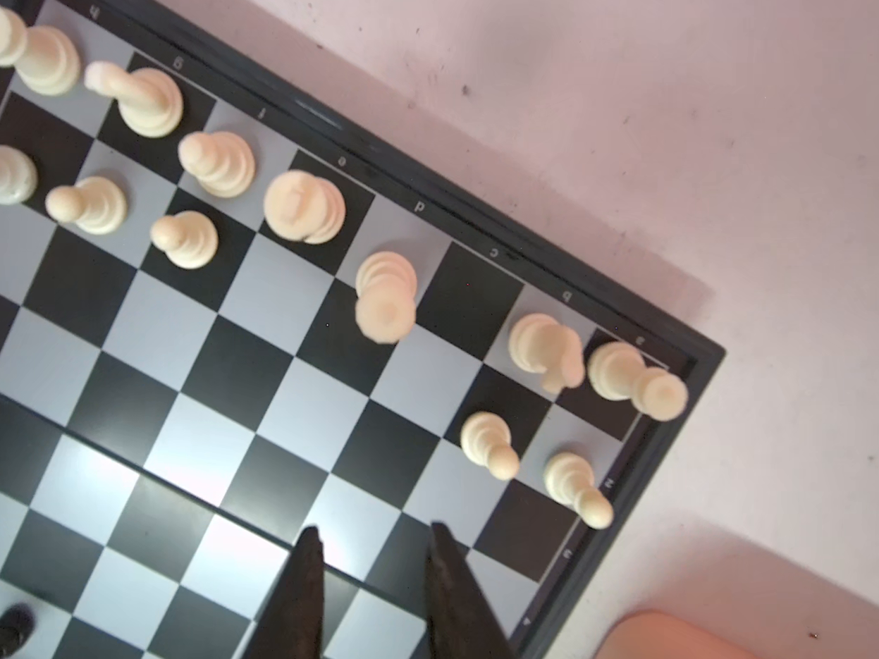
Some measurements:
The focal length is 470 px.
How far do you have to raise or lower the gripper, in its own frame, to point straight at the chessboard near (x=420, y=207) in mm? -> up 40
Along the direction of approach, how far does the chessboard near (x=420, y=207) lie ahead of the tips in mm? Number only. -> 81
Estimate the left/right move needed to align the gripper with the chessboard near (x=420, y=207). Measure in mm. -> right 17
